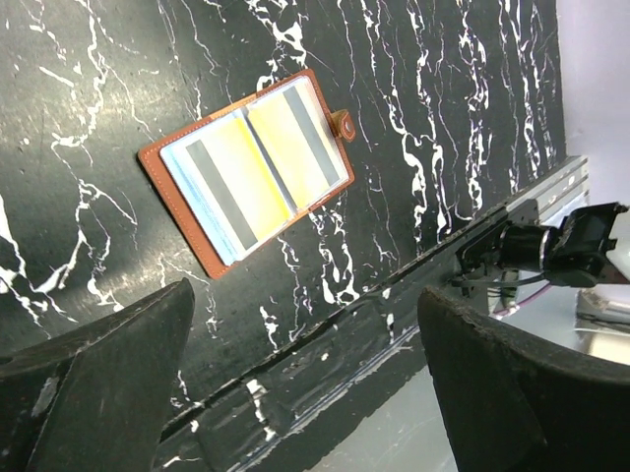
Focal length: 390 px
The range from the camera to the spot at pixel (433, 354) is thirteen centimetres.
The range from the camera to the spot at pixel (288, 448) is thirty-four centimetres.
The depth at the spot at pixel (125, 188) is twenty-five centimetres.
